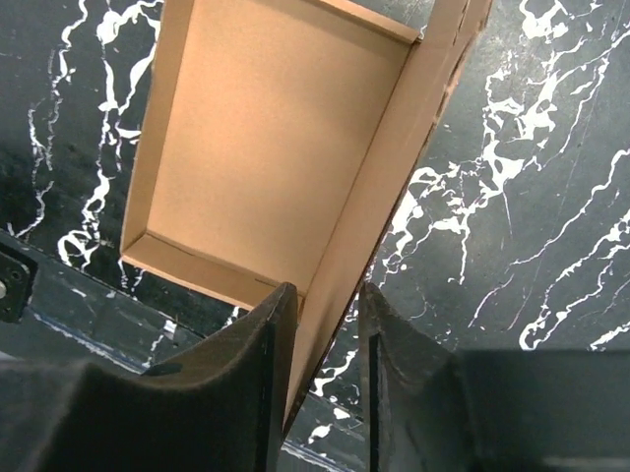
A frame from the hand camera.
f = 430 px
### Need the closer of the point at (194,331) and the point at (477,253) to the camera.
Of the point at (477,253) and the point at (194,331), the one nearer the lens is the point at (477,253).

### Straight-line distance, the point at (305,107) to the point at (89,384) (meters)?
The point at (89,384) lies at a distance from the point at (305,107) of about 0.253m.

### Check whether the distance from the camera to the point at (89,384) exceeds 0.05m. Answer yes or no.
No

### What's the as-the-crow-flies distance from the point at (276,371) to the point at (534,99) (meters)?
The point at (534,99) lies at a distance from the point at (276,371) of about 0.232m.

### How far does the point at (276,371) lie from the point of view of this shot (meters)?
The camera is separated from the point at (276,371) by 0.101m.

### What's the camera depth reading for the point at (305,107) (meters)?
The range from the camera to the point at (305,107) is 0.270m.

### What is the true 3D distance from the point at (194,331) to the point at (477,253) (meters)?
Going straight from the point at (194,331) to the point at (477,253) covers 0.236m.

